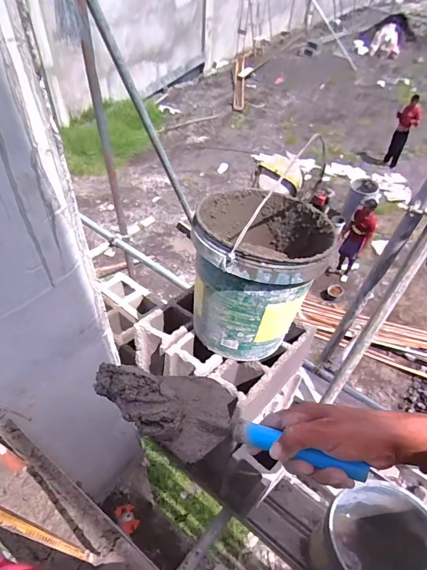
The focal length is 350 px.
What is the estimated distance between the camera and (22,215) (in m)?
0.483

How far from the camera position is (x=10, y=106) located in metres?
0.435

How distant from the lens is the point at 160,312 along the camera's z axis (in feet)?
3.481

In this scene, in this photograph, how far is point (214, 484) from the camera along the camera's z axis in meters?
1.212

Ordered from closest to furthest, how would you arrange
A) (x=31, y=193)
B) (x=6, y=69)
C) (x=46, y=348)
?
(x=6, y=69) → (x=31, y=193) → (x=46, y=348)

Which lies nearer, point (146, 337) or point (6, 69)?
point (6, 69)

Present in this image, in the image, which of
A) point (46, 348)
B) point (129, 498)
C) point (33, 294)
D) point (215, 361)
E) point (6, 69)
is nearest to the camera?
point (6, 69)

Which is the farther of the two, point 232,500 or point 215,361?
point 232,500

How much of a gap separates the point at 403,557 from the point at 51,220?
132.3cm

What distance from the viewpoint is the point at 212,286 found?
83.3 centimetres

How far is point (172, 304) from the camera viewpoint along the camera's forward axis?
3.661 ft

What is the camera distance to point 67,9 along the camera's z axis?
176.5 centimetres

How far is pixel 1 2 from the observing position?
400 millimetres

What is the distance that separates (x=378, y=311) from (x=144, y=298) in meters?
0.890

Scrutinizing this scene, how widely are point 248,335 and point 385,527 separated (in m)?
0.832

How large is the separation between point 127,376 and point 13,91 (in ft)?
1.102

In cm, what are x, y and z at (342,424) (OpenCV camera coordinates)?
(12.5, 14.1, 33.2)

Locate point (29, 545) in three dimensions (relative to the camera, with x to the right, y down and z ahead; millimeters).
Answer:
(-269, 378, 427)

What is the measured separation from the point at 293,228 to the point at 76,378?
66.5 centimetres

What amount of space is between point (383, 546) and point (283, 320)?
84.5 cm

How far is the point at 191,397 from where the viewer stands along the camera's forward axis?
0.448 m

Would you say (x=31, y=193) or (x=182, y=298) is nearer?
(x=31, y=193)

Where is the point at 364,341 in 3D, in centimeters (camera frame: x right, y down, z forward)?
(56.8, 23.9, 136.8)
